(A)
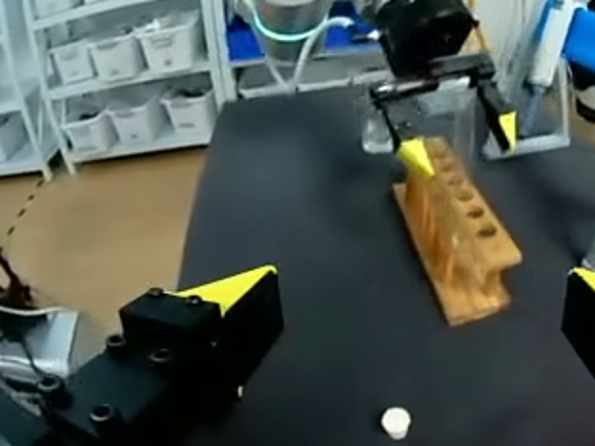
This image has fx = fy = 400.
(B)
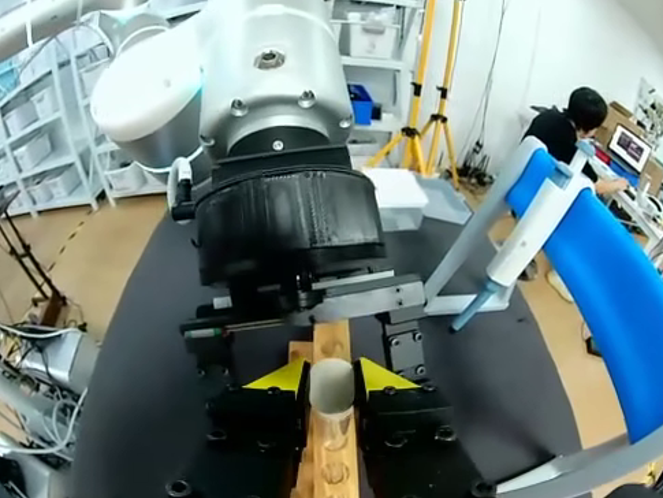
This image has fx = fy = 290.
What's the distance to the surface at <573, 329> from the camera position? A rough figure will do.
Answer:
120cm, roughly.
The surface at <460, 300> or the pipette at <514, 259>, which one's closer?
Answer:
The pipette at <514, 259> is closer.
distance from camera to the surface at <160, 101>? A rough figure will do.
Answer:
Roughly 16cm.
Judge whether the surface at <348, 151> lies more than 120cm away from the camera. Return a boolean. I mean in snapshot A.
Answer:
false
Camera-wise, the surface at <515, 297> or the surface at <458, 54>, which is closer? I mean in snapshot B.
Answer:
the surface at <515, 297>
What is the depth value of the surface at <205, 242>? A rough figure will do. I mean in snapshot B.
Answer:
Looks like 8cm.
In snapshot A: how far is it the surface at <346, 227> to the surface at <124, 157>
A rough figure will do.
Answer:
Around 231cm.
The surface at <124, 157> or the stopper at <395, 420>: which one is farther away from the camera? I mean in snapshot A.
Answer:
My answer is the surface at <124, 157>.
